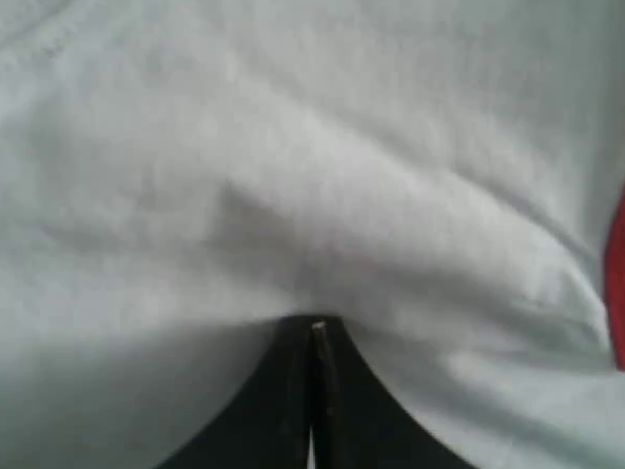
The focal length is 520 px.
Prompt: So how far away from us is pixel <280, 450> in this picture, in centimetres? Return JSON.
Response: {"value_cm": 6.8}

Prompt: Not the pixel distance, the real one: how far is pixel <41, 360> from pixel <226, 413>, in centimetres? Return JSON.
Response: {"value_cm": 4.9}

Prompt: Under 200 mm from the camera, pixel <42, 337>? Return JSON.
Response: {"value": true}

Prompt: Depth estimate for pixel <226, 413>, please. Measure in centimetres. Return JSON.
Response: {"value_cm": 7.8}

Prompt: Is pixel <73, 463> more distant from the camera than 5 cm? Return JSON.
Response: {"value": true}

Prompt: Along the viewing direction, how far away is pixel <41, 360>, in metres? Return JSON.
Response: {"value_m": 0.105}

